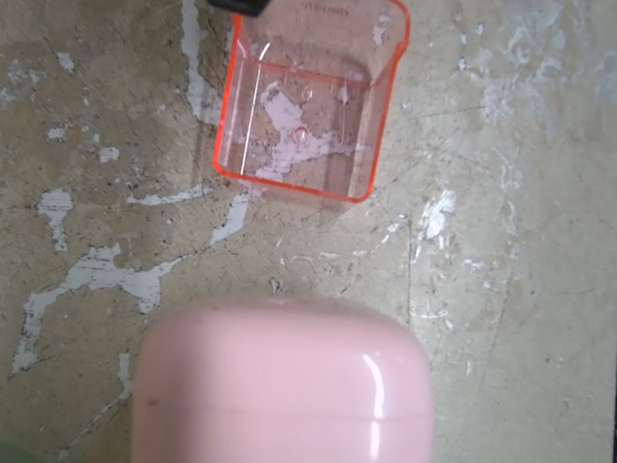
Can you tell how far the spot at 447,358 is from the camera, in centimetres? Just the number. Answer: 14.2
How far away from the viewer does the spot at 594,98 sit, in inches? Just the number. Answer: 6.3
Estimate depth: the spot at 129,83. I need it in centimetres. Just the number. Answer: 14.5
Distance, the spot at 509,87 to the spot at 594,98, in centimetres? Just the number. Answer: 3.3
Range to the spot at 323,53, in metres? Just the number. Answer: 0.153
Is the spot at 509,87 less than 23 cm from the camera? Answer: Yep.
